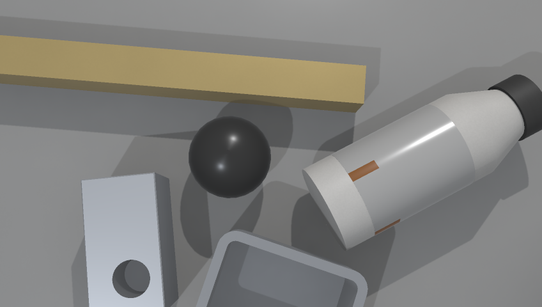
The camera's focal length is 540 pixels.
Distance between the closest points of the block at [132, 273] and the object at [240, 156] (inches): 0.5
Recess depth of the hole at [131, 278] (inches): 0.9
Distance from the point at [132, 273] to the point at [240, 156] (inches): 3.0
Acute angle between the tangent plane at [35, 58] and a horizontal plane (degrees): 0
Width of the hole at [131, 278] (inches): 0.6
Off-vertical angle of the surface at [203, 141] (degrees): 51
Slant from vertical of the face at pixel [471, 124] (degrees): 80
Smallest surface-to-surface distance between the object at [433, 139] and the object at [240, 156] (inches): 0.6
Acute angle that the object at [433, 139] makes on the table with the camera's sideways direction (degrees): 28
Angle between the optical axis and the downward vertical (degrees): 7
